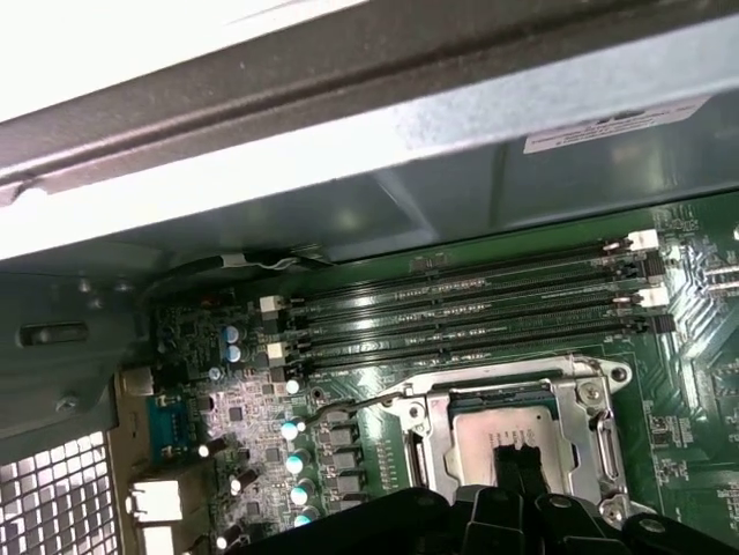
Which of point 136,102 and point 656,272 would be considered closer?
point 136,102

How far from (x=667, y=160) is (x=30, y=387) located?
0.200 metres

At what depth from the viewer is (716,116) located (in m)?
0.088

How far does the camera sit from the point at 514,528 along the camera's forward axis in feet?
0.293

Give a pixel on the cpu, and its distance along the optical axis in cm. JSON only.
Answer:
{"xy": [499, 431], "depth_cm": 18.0}

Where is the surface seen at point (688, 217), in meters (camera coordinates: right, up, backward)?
(0.122, 0.026, -0.172)

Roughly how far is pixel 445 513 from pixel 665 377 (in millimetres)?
123

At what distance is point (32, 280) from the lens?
0.139 metres

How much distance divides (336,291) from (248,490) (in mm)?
103

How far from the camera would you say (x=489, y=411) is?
181mm

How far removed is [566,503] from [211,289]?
0.562 feet

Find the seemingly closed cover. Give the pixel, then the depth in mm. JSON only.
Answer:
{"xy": [435, 431], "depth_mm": 186}

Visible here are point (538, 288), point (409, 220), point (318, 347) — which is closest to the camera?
point (409, 220)

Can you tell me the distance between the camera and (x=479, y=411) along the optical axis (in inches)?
7.16

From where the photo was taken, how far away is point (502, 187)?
0.119 m

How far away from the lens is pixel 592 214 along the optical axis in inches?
6.99

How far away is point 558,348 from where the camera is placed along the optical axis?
7.15 inches

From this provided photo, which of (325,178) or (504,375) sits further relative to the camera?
(504,375)

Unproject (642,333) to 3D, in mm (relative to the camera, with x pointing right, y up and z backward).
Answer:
(106, -18, -174)
